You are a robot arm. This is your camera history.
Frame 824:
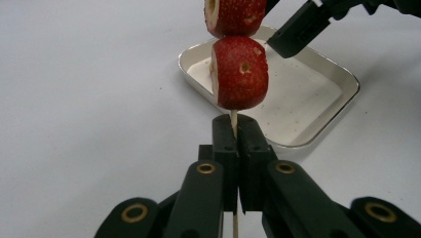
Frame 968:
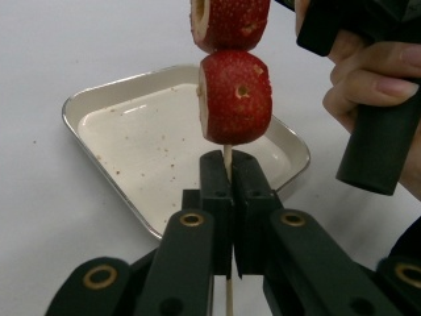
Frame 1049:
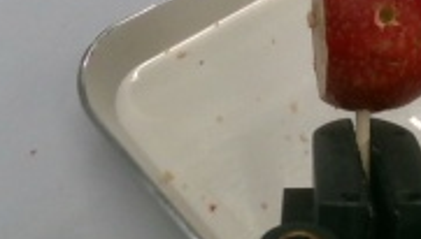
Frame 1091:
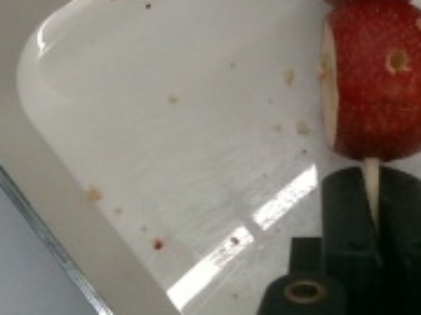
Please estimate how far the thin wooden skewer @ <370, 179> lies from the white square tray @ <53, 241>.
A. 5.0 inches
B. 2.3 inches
B
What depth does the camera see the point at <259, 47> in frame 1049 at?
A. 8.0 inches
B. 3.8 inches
A
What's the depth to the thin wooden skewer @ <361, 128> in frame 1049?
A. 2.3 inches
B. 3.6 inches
B
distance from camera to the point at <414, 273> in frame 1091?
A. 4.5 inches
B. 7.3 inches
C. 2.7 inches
C
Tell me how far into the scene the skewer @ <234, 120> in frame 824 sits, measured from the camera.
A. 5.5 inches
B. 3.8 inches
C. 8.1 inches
B
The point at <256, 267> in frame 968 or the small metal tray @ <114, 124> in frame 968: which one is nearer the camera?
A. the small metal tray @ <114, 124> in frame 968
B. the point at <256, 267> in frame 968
B
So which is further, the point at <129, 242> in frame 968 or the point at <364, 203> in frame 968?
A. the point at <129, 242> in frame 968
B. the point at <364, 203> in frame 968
B
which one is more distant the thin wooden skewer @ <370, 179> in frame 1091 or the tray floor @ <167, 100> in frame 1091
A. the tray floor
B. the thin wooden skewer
A
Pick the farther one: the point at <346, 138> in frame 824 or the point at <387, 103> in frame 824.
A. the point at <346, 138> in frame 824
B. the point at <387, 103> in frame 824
B
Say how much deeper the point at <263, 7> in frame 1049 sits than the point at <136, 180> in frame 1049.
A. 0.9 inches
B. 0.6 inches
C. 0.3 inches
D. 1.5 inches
D
